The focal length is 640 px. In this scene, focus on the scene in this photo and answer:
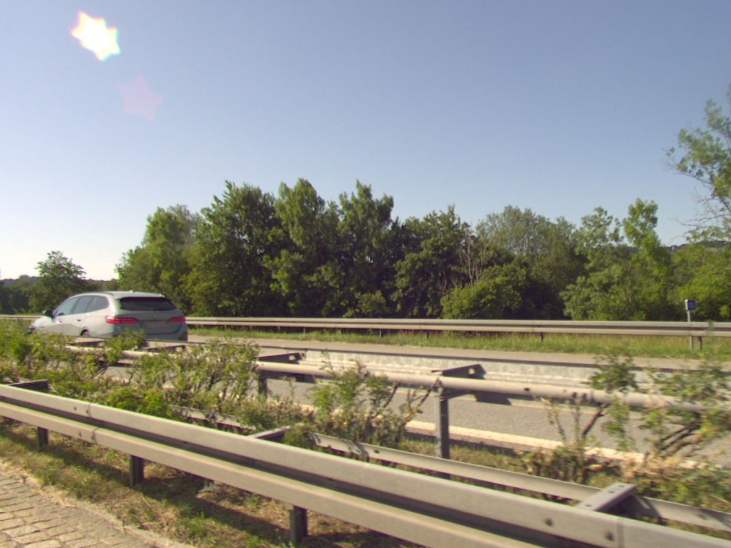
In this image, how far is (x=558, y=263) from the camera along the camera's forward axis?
52355 millimetres

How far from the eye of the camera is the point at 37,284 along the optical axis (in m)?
69.2

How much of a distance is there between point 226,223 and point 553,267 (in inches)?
1088

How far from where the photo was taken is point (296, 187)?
183ft

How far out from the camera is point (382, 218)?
171ft

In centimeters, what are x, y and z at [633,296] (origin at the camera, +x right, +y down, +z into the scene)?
(1767, 146, 4156)

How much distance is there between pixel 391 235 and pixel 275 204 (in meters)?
11.4

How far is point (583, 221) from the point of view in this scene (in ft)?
125

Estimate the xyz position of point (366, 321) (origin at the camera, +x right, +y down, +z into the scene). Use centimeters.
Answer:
(5, 152, 2121)

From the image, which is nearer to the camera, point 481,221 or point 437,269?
point 437,269

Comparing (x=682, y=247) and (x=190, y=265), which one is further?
(x=190, y=265)

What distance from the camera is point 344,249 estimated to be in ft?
171

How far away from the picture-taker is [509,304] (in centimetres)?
4807

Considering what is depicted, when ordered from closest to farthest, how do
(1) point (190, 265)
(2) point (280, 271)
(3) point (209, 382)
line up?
(3) point (209, 382) → (2) point (280, 271) → (1) point (190, 265)

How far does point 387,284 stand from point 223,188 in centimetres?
1713

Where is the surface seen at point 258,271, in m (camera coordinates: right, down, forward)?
(-9.08, -0.22, 55.85)

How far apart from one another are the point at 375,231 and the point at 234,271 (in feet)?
40.0

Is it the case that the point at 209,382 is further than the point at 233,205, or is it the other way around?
the point at 233,205

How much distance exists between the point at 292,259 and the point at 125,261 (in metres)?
20.3

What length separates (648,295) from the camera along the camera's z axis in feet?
113

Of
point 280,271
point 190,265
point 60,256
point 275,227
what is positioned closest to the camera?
point 280,271

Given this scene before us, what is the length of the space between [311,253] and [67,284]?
35.0m

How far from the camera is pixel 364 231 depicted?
52.5 metres
